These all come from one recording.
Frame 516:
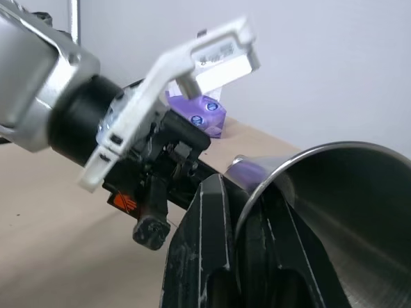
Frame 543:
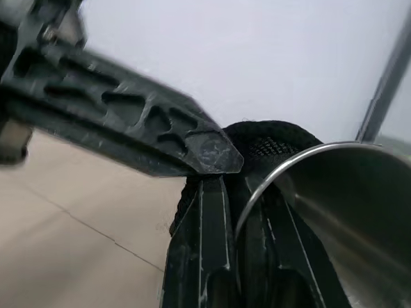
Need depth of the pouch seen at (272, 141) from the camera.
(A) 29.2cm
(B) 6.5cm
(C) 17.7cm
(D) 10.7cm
D
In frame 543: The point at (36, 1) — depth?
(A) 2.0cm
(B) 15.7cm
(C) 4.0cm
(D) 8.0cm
D
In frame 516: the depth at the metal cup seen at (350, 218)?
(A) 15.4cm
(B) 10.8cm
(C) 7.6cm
B
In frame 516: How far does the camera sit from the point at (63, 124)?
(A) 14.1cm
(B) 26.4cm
A
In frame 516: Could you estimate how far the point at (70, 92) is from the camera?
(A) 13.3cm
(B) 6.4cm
A
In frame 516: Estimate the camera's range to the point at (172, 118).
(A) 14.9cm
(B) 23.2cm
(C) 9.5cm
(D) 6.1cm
A
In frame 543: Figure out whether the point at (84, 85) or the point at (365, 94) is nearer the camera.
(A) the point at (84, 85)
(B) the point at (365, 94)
A
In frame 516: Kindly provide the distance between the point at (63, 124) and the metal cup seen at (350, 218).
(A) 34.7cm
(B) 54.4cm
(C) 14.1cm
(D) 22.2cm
C
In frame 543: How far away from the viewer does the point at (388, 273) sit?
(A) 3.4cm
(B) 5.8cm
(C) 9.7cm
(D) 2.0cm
C
